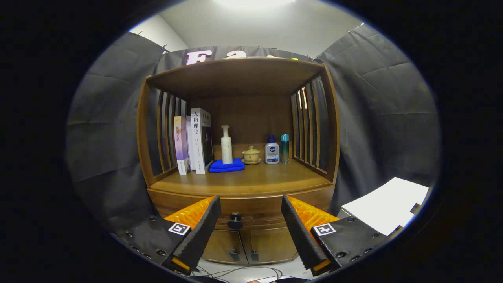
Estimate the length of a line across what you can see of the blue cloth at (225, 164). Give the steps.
Physical span ~ 12.1 cm
Edges: (210, 166), (243, 163)
Apparent span = sqrt((243 - 210)**2 + (166 - 163)**2) = 33 px
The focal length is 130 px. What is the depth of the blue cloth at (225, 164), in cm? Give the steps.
Depth = focal length * physical span / apparent span = 130 * 12.1 / 33 = 47.7 cm
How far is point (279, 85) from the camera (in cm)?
44.7
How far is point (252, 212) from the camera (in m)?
0.268
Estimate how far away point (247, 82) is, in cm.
41.5
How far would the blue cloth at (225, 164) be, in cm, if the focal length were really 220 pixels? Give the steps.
Depth = focal length * physical span / apparent span = 220 * 12.1 / 33 = 80.7 cm
